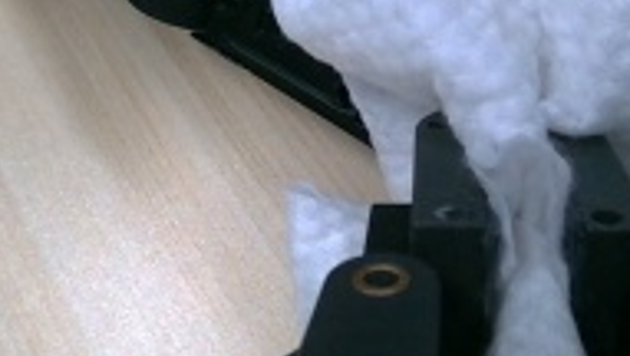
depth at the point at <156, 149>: 152 mm
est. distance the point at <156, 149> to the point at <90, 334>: 37 mm
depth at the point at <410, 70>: 83 mm
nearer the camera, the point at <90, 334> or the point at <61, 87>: the point at <90, 334>
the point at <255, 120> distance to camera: 149 mm
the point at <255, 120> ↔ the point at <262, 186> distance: 15 mm
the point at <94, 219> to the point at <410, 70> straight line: 87 mm
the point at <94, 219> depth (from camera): 148 mm
